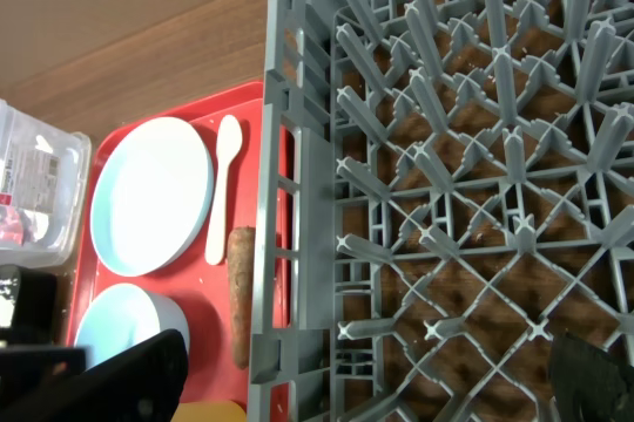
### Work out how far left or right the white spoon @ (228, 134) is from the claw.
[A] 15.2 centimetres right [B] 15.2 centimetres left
B

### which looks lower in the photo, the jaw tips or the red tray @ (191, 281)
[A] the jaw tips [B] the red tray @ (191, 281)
A

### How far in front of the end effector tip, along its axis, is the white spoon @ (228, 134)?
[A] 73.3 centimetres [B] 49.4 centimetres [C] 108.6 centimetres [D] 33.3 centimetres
D

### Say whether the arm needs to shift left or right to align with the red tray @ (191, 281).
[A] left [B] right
A

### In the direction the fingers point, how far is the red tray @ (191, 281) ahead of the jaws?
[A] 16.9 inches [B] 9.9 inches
B

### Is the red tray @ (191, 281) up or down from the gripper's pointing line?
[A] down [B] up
A

